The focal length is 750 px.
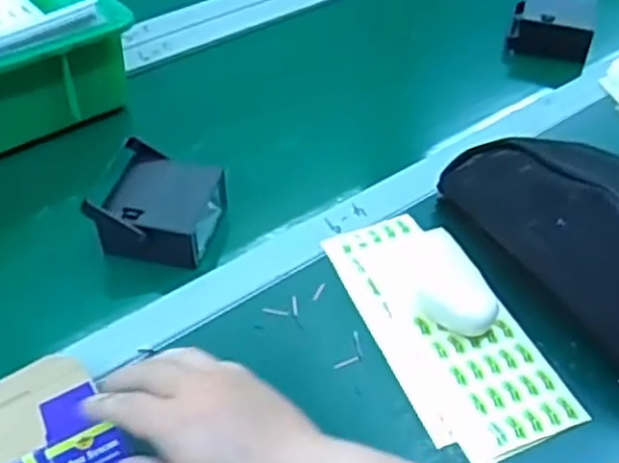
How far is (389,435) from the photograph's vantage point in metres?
0.499

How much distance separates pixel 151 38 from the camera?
2.886 feet

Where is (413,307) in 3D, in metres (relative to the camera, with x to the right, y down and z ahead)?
(0.080, 0.059, 0.572)

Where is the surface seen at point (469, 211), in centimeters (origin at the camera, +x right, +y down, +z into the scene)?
(13.2, -1.5, 62.1)

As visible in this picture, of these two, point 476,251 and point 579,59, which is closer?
point 476,251

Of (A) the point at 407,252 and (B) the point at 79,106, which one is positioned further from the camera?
(B) the point at 79,106

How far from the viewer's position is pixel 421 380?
0.523 meters

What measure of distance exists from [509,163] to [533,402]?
0.634 ft

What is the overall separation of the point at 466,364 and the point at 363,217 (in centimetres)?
17.4

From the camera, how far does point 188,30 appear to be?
2.944 feet

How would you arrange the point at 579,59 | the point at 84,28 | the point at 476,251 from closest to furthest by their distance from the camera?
the point at 476,251 < the point at 84,28 < the point at 579,59

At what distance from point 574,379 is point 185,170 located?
1.161ft

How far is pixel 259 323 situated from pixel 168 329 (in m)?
0.068

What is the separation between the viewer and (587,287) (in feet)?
1.743

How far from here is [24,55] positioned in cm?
67.0

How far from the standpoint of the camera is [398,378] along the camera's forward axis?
0.528 metres

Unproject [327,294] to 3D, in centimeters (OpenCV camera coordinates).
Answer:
(1.4, 5.0, 58.5)

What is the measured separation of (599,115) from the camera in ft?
2.549

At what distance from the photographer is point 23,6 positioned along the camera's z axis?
0.839 m

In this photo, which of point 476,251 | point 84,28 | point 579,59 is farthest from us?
point 579,59

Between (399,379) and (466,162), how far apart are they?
0.211 m

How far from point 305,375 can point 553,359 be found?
0.594 ft

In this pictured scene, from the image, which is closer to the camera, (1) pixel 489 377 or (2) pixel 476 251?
(1) pixel 489 377
